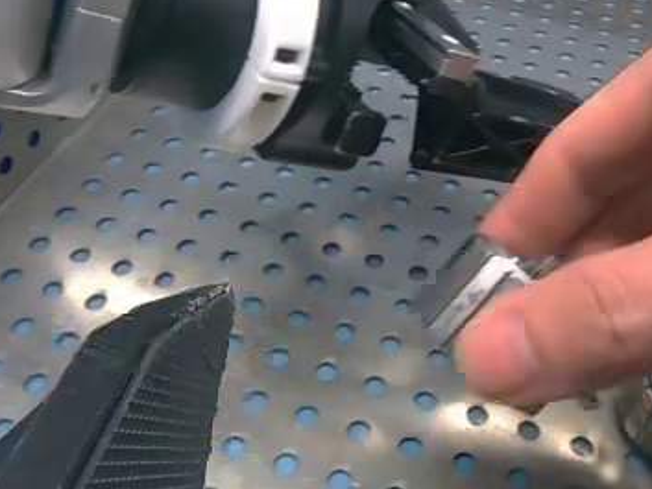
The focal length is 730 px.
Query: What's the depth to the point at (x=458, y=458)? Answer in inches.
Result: It's 8.0 in away.
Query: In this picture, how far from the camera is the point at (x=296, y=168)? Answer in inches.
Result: Estimated at 11.2 in.
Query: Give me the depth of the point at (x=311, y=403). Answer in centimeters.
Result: About 21.3 cm.
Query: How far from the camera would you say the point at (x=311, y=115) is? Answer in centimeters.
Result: Estimated at 17.8 cm.
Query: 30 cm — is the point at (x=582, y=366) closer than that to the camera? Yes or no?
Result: Yes.
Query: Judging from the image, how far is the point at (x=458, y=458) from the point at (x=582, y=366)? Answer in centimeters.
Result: It's about 9.1 cm.
